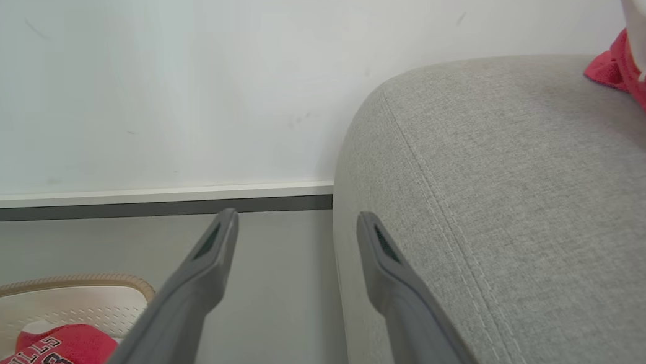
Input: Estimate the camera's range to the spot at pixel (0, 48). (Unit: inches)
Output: Approximately 15.2in.
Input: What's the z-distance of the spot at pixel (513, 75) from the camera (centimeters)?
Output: It's roughly 26.1cm from the lens.
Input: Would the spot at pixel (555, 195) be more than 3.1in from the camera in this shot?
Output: Yes.
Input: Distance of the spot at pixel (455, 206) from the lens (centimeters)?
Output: It's 17.5cm away.
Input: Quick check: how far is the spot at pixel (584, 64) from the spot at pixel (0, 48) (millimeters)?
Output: The distance is about 712mm.
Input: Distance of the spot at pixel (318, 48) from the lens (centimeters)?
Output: Maybe 44.0cm.
